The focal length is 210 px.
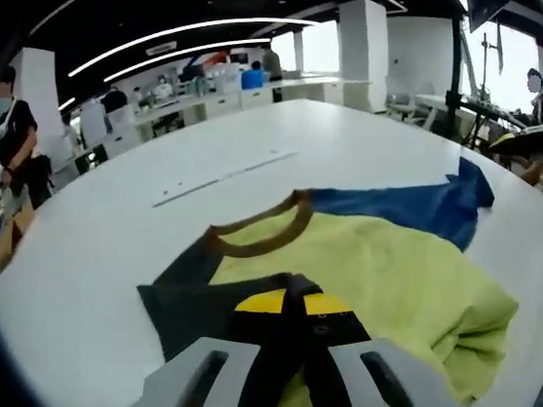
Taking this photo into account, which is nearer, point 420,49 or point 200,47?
point 420,49

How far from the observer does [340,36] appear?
2.85 m

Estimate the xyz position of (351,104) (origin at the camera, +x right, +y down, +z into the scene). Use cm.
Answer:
(135.8, -174.3, 312.8)

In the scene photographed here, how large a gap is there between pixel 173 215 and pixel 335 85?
9.572 feet

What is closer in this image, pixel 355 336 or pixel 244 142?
pixel 355 336

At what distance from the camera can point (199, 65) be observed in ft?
15.18

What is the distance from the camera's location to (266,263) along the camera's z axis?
19.2 centimetres

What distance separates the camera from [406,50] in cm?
258.4

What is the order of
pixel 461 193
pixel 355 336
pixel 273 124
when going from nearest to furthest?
1. pixel 355 336
2. pixel 461 193
3. pixel 273 124

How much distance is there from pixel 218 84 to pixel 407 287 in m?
2.49

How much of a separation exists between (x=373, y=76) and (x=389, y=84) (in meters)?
0.69

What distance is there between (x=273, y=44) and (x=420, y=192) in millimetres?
6635

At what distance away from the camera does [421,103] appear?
1550mm

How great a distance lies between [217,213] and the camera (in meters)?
0.28

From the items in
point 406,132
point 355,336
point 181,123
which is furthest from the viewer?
point 181,123

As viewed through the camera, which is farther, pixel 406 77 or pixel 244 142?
pixel 406 77

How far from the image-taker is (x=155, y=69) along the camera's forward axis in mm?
4167

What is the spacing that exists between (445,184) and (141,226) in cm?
49.2

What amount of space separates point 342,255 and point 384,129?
1.536 feet

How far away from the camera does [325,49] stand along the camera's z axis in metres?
3.85

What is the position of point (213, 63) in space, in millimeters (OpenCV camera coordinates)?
(-1762, -3931, 4731)

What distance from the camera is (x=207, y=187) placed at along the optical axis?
1.115ft

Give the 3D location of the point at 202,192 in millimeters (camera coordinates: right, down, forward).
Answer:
(-115, -18, 329)
